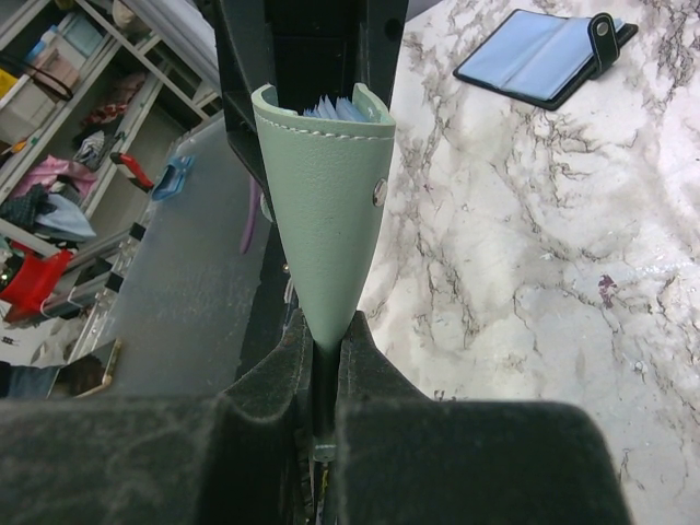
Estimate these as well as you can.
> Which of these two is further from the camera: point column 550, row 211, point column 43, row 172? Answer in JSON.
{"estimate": "point column 43, row 172"}
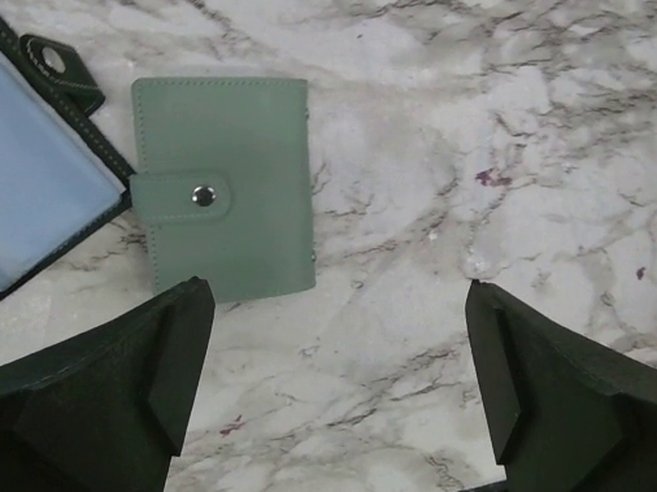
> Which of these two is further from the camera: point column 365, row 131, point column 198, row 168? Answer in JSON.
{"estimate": "point column 365, row 131"}
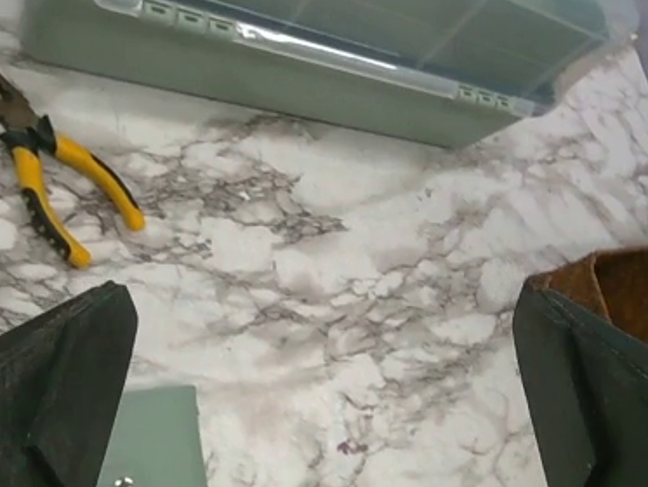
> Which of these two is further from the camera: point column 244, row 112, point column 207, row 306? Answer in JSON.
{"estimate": "point column 244, row 112"}
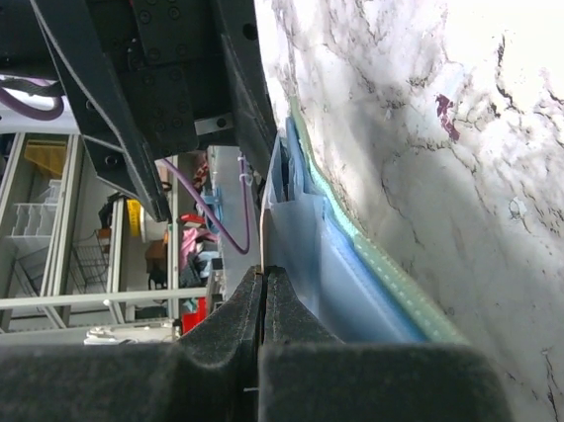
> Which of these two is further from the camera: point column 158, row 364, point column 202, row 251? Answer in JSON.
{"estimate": "point column 202, row 251"}
